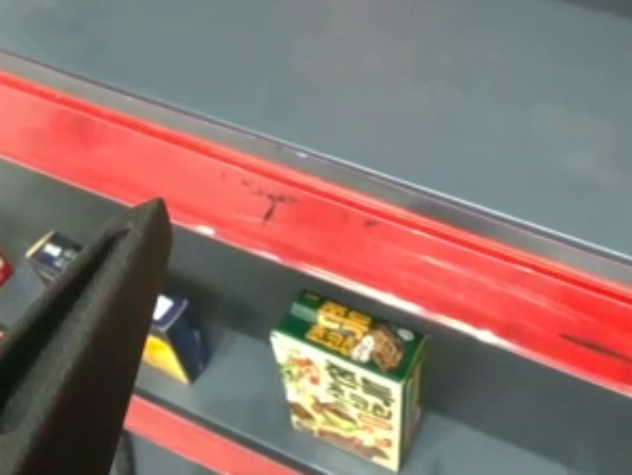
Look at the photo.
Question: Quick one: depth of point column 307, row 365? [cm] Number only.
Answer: 53.9

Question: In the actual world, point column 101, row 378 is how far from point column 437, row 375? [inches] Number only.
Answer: 22.4

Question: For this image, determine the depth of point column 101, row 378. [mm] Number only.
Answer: 97

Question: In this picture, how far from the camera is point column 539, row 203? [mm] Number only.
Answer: 259

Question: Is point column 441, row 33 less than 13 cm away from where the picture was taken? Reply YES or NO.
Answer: NO

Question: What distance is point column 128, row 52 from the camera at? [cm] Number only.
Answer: 32.9

